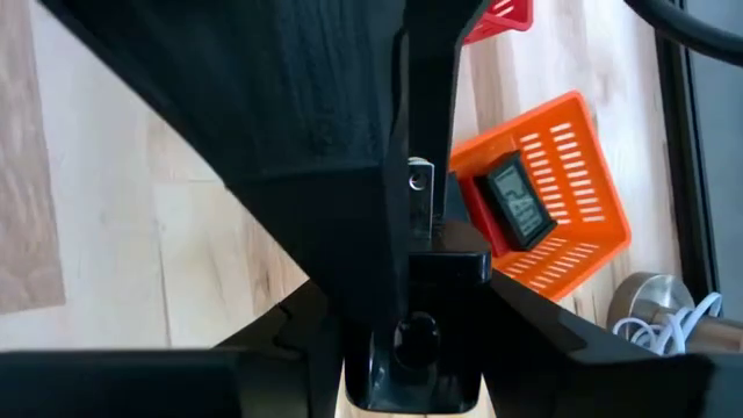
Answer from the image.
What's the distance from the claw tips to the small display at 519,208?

173 mm

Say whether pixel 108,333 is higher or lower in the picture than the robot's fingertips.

lower

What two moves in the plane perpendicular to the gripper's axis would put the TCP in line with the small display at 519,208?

89 mm to the right and 33 mm down

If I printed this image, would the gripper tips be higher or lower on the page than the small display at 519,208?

lower

